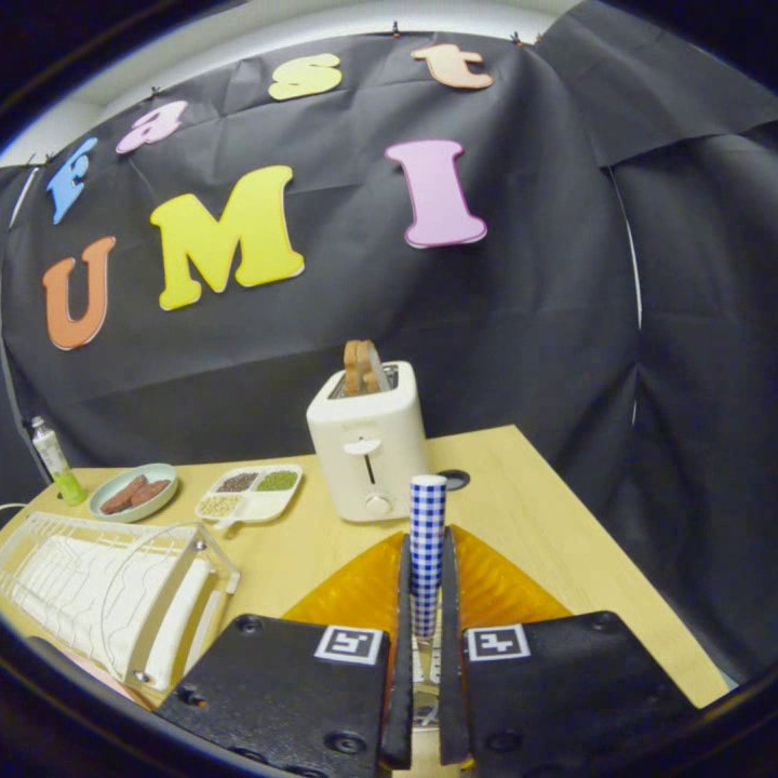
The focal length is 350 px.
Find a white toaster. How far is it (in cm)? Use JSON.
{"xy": [367, 425], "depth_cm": 34.1}
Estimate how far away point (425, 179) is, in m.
0.557
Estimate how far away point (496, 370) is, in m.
0.687
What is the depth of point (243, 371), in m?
0.631
